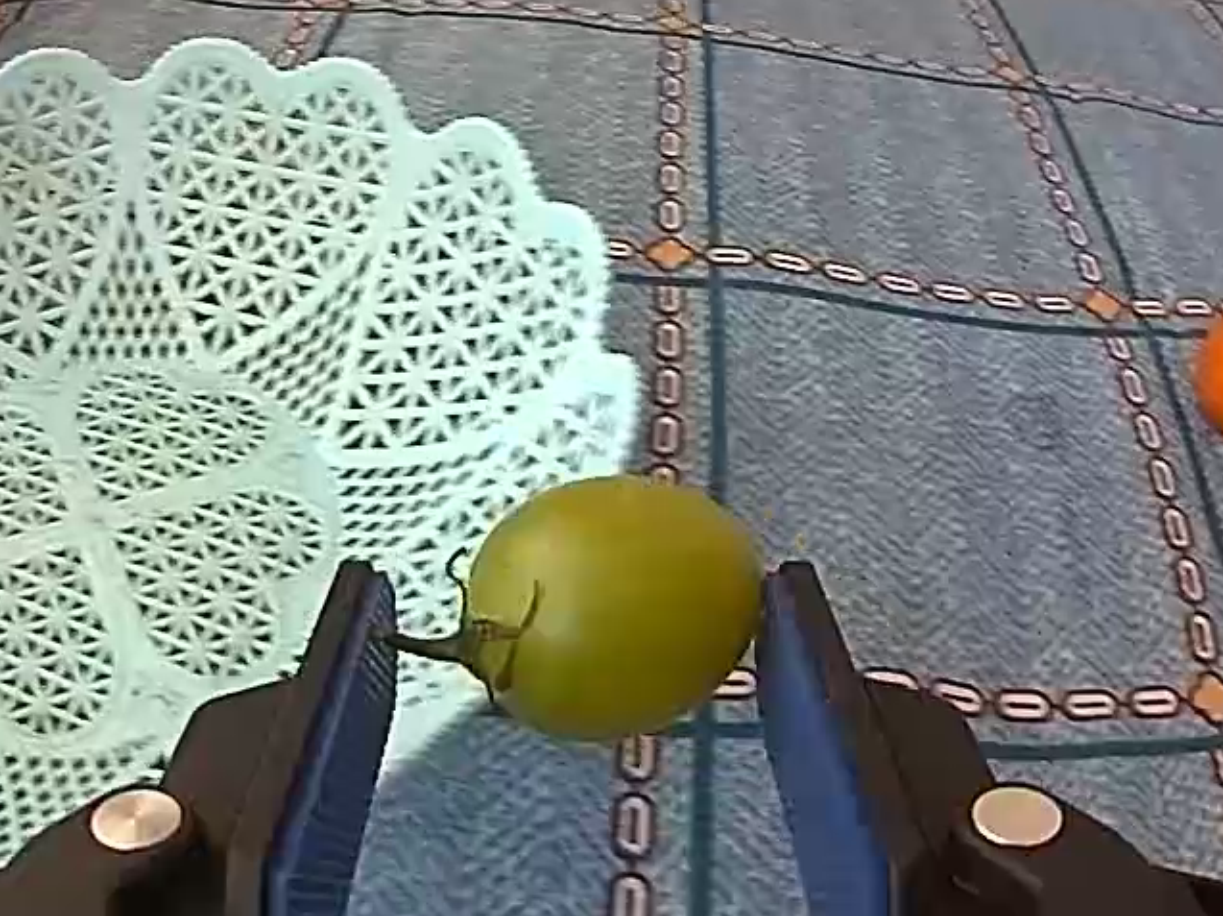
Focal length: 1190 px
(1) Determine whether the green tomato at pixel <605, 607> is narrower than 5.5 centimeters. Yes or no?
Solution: Yes
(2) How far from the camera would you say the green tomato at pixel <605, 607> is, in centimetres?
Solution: 10.9 centimeters
